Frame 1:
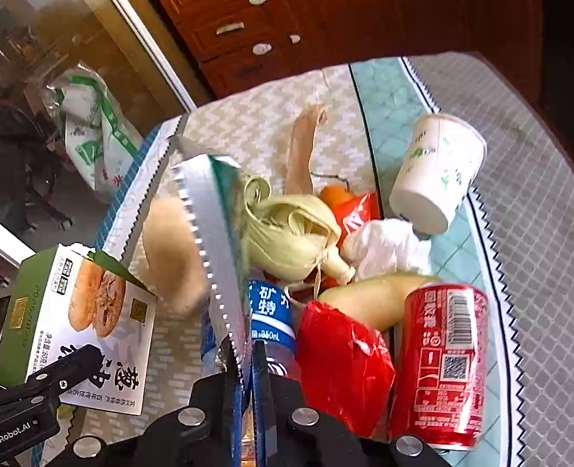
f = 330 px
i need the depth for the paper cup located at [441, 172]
8.9 in

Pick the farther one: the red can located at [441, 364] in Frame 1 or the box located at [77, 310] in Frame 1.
the box

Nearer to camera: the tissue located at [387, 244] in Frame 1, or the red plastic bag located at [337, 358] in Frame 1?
the red plastic bag

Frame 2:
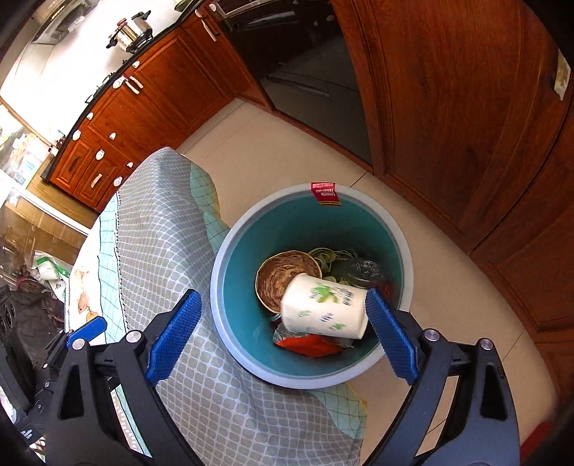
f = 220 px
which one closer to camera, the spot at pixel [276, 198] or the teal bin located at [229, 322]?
the teal bin located at [229, 322]

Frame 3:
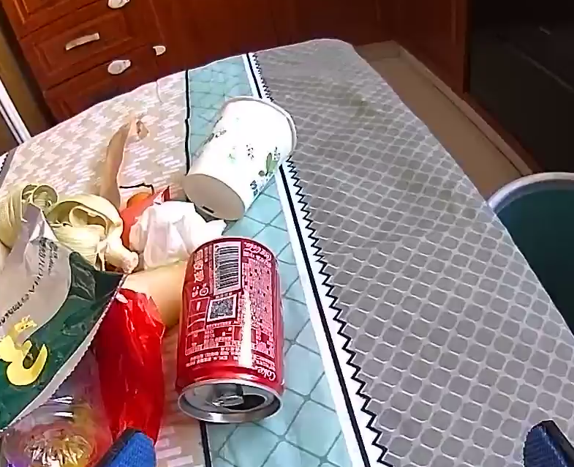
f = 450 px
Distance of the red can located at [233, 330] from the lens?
8.4 in

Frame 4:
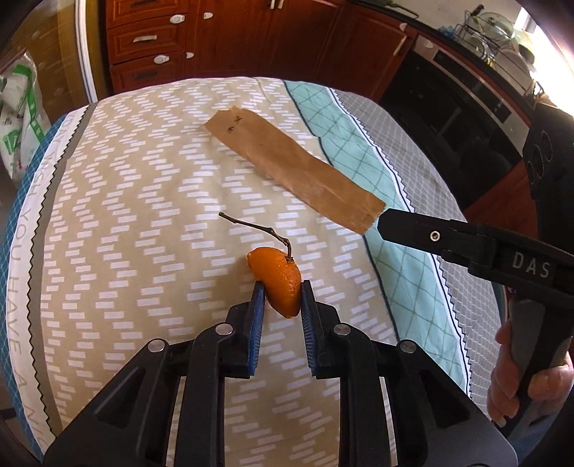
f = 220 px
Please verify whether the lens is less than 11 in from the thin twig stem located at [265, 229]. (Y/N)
Y

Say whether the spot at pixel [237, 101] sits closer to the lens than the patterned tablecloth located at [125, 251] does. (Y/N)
N

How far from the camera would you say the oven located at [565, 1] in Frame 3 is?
24.1 in

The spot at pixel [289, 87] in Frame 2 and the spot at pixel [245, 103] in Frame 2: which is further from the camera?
the spot at pixel [245, 103] in Frame 2

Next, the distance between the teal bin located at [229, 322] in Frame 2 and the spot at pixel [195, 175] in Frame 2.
16.3 in

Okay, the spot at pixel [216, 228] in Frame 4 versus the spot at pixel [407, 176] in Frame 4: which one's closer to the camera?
the spot at pixel [216, 228] in Frame 4

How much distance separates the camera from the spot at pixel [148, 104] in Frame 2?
37.2 in

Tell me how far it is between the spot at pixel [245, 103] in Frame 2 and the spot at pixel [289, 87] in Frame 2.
31.1 in

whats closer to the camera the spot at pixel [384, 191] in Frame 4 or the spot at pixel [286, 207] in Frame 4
the spot at pixel [286, 207] in Frame 4

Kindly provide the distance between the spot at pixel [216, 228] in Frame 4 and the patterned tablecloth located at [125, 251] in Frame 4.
2.7 in

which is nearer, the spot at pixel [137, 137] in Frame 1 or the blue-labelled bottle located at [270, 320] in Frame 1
the blue-labelled bottle located at [270, 320] in Frame 1

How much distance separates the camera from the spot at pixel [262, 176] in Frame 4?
7.1 in

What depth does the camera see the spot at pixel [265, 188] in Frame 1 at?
8.8 in

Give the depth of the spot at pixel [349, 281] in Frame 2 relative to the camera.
11.2 in

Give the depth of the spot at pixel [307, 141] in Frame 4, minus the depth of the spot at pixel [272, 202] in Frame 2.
-2.6 in

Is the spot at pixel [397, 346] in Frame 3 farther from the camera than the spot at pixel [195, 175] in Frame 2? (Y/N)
N

